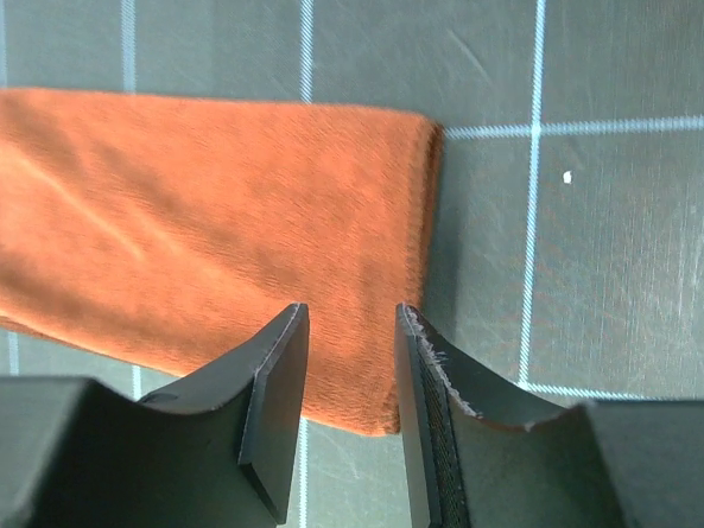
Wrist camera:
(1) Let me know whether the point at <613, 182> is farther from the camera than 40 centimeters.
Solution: No
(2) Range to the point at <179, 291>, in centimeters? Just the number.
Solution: 24.1
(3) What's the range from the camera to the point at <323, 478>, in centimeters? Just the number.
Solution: 23.7
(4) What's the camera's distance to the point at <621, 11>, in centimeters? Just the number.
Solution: 17.6
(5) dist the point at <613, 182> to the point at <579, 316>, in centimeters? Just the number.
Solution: 5.6
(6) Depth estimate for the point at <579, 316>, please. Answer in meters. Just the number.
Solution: 0.190
